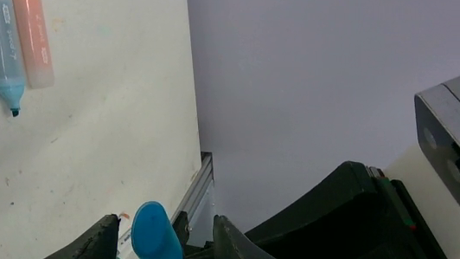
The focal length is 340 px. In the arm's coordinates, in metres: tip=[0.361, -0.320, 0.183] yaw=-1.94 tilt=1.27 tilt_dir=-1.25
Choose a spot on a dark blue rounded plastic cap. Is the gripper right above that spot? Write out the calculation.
Dark blue rounded plastic cap: at (157, 247)
Spot straight below the gripper: (161, 215)
Gap right in the picture ≈ -0.010 m
Gap up in the picture ≈ -0.009 m
Picture right, in the arm's axes = (cos(yaw), sin(yaw)) = (cos(-1.94), sin(-1.94)) = (-0.361, -0.933)
Picture up, in the arm's axes = (-sin(yaw), cos(yaw)) = (0.933, -0.361)
Move = gap right × picture right + gap up × picture up = -0.010 × (-0.361, -0.933) + (-0.009) × (0.933, -0.361) = (-0.005, 0.013) m
Goal = tip + move = (0.361, -0.320) + (-0.005, 0.013) = (0.356, -0.307) m
Distance to move = √((-0.005)² + 0.013²) = 0.014 m
Lined up (within 0.02 m)? 0.014 < 0.02, so yes
